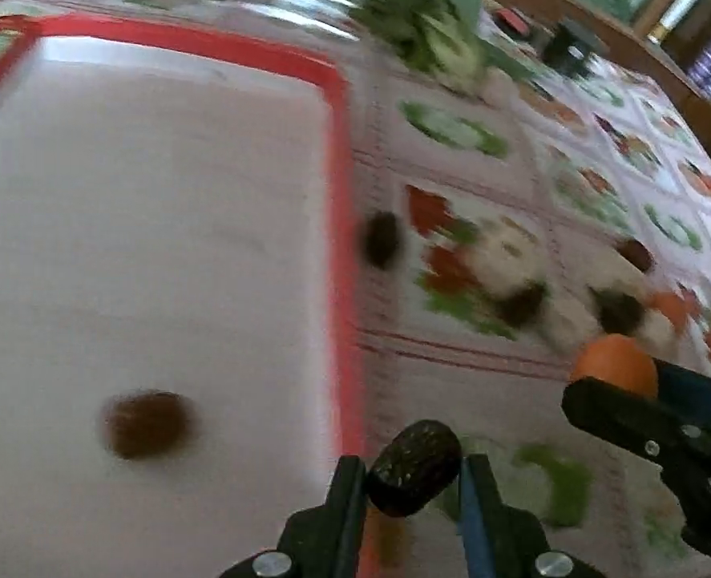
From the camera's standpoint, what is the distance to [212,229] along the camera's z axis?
210 millimetres

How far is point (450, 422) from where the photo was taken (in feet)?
0.640

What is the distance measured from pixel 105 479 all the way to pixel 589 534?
7.77 inches

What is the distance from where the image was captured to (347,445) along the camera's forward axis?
0.148m

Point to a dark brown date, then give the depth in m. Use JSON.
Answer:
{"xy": [414, 468], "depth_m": 0.112}

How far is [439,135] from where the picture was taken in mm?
323

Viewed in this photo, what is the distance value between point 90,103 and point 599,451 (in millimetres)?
327

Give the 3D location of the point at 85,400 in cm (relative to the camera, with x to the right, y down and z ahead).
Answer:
(-9.4, 3.5, 14.8)

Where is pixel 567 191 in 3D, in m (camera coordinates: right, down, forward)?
(0.158, -0.077, 0.344)

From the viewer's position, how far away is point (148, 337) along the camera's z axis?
0.561 feet

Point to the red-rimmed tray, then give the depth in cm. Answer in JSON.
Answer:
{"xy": [342, 240], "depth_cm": 19.4}

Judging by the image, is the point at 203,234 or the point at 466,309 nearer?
the point at 203,234

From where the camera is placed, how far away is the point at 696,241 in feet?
1.306

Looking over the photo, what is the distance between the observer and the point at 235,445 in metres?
0.158

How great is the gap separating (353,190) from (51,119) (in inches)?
6.80

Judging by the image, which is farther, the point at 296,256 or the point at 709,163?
the point at 709,163

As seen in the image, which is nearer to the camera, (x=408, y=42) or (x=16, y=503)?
(x=16, y=503)

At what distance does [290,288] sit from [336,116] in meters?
0.107

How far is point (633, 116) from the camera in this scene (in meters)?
0.532
